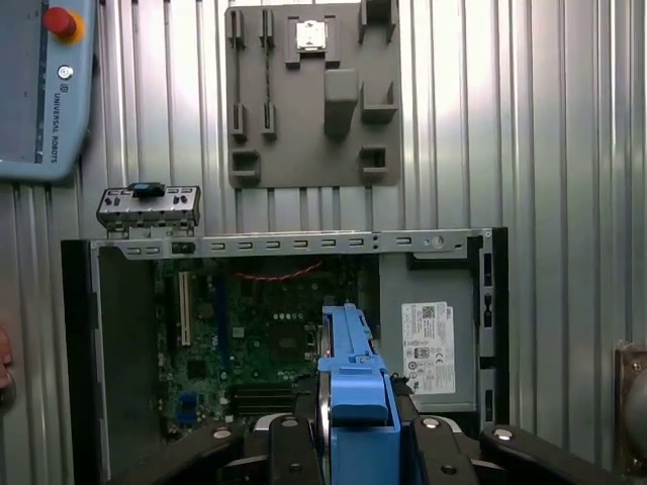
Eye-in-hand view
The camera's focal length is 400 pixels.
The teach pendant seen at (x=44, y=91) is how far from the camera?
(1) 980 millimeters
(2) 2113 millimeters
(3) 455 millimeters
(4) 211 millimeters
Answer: (3) 455 millimeters
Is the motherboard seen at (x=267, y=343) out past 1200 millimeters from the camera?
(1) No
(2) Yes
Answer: (1) No
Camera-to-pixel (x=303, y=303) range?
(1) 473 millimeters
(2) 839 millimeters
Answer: (1) 473 millimeters
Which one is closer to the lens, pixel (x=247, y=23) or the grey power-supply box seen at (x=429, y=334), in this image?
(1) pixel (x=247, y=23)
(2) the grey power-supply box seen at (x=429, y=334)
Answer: (2) the grey power-supply box seen at (x=429, y=334)
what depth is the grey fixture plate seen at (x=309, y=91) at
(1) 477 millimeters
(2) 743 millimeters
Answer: (1) 477 millimeters
